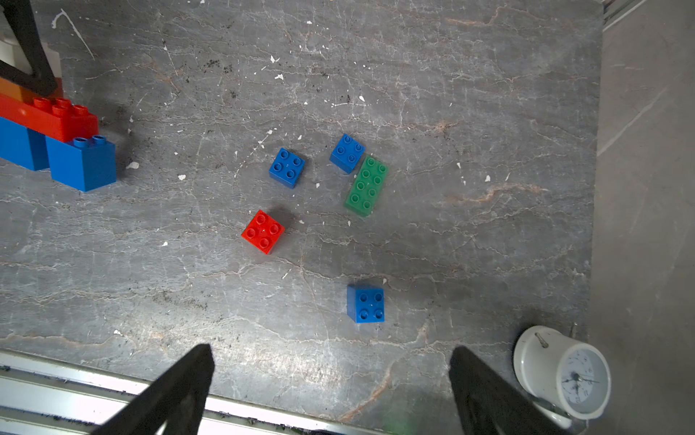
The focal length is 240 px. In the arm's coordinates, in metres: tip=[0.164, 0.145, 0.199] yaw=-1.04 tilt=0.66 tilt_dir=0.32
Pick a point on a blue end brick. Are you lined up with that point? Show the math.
Blue end brick: at (365, 298)
Going straight down, the gripper lands at: (308, 296)
Offset right in the image ≈ 0.057 m
Offset up in the image ≈ 0.002 m
Image right, in the arm's axes = (cos(yaw), sin(yaw)) = (cos(-1.04), sin(-1.04)) = (0.506, -0.862)
Image up, in the arm's axes = (-sin(yaw), cos(yaw)) = (0.862, 0.506)
Move = offset right × image right + offset up × image up = 0.057 × (0.506, -0.862) + 0.002 × (0.862, 0.506) = (0.031, -0.048) m
Goal = tip + move = (0.164, 0.145) + (0.031, -0.048) = (0.195, 0.097) m
Distance to move = √(0.031² + (-0.048)²) = 0.057 m
Lined up (within 0.02 m)? 0.057 ≥ 0.02, so no
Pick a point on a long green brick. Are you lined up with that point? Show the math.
Long green brick: at (363, 195)
Going straight down, the gripper lands at: (308, 296)
Offset right in the image ≈ 0.061 m
Offset up in the image ≈ 0.112 m
Image right, in the arm's axes = (cos(yaw), sin(yaw)) = (cos(-1.04), sin(-1.04)) = (0.506, -0.862)
Image up, in the arm's axes = (-sin(yaw), cos(yaw)) = (0.862, 0.506)
Move = offset right × image right + offset up × image up = 0.061 × (0.506, -0.862) + 0.112 × (0.862, 0.506) = (0.127, 0.004) m
Goal = tip + move = (0.164, 0.145) + (0.127, 0.004) = (0.291, 0.149) m
Distance to move = √(0.127² + 0.004²) = 0.127 m
Lined up (within 0.02 m)? 0.127 ≥ 0.02, so no
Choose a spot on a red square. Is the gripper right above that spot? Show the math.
Red square: at (264, 230)
Going straight down, the gripper lands at: (308, 296)
Offset right in the image ≈ -0.049 m
Offset up in the image ≈ 0.066 m
Image right, in the arm's axes = (cos(yaw), sin(yaw)) = (cos(-1.04), sin(-1.04)) = (0.506, -0.862)
Image up, in the arm's axes = (-sin(yaw), cos(yaw)) = (0.862, 0.506)
Move = offset right × image right + offset up × image up = -0.049 × (0.506, -0.862) + 0.066 × (0.862, 0.506) = (0.032, 0.076) m
Goal = tip + move = (0.164, 0.145) + (0.032, 0.076) = (0.196, 0.221) m
Distance to move = √(0.032² + 0.076²) = 0.082 m
Lined up (within 0.02 m)? 0.082 ≥ 0.02, so no
